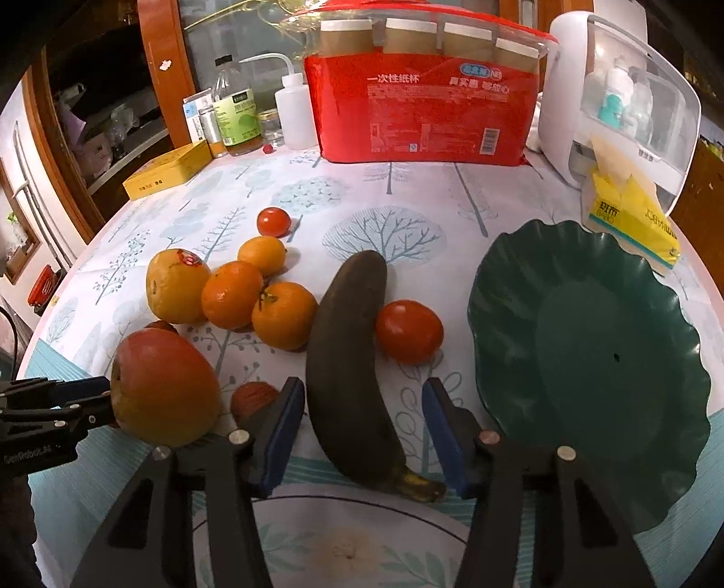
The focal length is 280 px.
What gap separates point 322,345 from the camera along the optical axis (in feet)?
0.416

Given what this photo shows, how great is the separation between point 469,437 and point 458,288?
12.7cm

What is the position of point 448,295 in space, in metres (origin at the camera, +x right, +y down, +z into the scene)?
(0.058, -0.011, 0.180)

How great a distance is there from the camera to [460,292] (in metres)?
0.181

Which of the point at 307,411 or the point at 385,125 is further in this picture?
the point at 385,125

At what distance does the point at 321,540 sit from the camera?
98 millimetres

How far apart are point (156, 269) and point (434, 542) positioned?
229mm

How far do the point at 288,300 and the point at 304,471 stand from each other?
0.298 ft

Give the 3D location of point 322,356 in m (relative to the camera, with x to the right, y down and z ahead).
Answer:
(-0.018, 0.020, 0.123)

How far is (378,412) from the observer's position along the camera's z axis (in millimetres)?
111

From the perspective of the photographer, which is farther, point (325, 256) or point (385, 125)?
point (385, 125)

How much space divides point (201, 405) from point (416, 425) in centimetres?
11.0

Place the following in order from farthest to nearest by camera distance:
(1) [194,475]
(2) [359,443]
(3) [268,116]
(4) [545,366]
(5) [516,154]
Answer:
1. (3) [268,116]
2. (5) [516,154]
3. (4) [545,366]
4. (2) [359,443]
5. (1) [194,475]

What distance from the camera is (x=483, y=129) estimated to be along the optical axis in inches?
10.31

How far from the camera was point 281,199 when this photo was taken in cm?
27.6

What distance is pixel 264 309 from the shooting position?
14.3 cm

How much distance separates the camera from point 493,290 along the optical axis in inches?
5.95

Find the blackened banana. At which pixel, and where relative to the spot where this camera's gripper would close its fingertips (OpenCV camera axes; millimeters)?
(351, 367), offset (-6, -12, -10)
